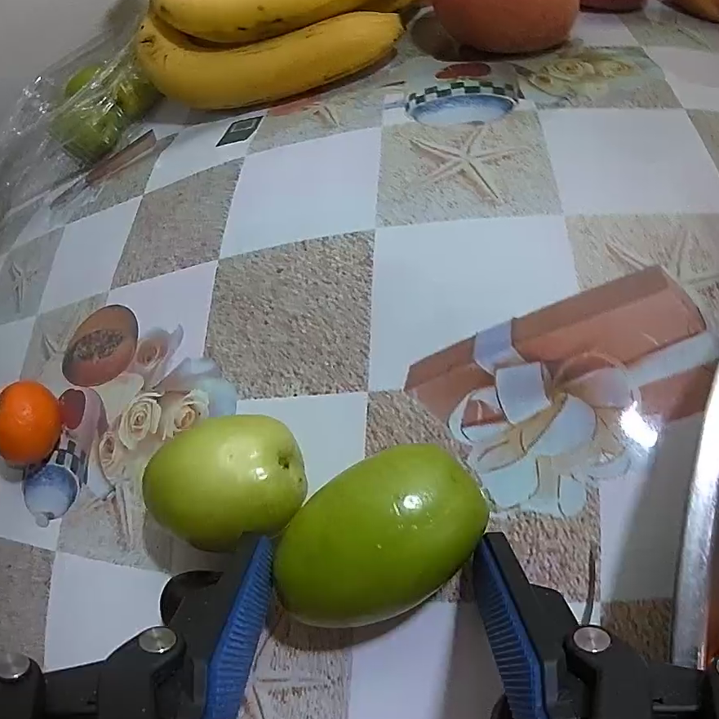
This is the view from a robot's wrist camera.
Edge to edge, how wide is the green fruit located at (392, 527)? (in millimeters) 35
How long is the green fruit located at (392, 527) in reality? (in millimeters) 55
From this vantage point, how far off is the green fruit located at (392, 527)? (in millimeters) 106
